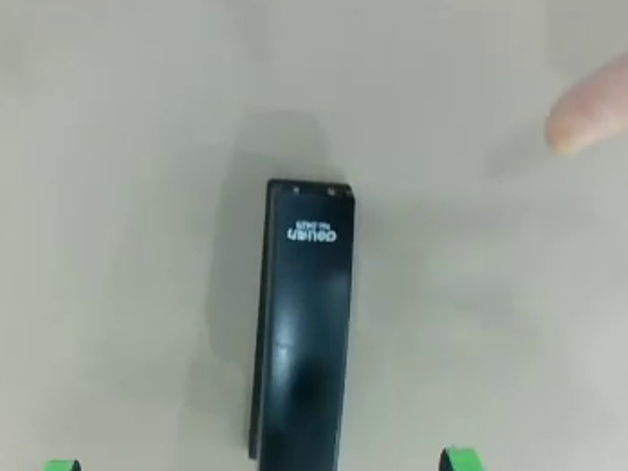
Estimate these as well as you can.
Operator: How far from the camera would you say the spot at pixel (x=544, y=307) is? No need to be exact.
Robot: 0.27 meters
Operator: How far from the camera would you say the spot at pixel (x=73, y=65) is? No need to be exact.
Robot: 0.24 meters
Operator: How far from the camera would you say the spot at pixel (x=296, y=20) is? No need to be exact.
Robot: 0.24 meters
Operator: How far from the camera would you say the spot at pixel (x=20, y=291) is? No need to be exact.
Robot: 0.25 meters
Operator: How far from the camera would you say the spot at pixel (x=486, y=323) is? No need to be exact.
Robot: 0.27 meters
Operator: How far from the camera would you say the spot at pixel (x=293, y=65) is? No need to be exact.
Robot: 0.25 meters
